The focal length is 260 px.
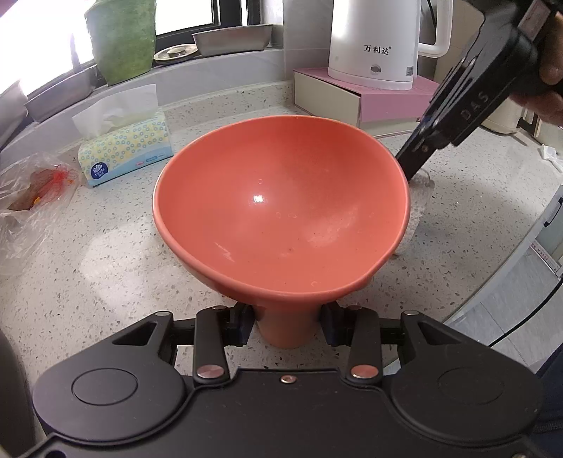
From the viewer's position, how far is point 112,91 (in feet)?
0.97

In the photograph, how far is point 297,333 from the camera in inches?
5.35

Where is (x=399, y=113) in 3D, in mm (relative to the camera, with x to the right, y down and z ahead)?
(161, -171, 329)

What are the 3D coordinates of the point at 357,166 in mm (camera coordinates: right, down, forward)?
(46, -43, 167)

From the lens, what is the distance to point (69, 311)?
15.9 centimetres

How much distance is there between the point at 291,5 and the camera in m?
0.32

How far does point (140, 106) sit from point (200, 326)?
0.33m

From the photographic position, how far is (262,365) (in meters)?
0.14

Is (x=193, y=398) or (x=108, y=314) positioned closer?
(x=193, y=398)

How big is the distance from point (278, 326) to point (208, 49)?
427mm

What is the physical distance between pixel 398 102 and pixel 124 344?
39.2cm

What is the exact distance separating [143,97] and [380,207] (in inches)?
12.65

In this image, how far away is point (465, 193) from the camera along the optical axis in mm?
263

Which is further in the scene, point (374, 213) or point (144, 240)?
point (144, 240)

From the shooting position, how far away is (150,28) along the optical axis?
278mm

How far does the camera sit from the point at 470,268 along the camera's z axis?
0.19 metres

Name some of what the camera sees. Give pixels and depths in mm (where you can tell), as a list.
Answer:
- orange footed bowl (281, 204): 186 mm
- white kettle (373, 38): 275 mm
- pink box (383, 102): 306 mm
- tissue pack (123, 144): 272 mm
- plastic bag (28, 197)
- sponge (420, 202): 178 mm

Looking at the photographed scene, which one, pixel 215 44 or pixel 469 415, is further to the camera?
pixel 215 44
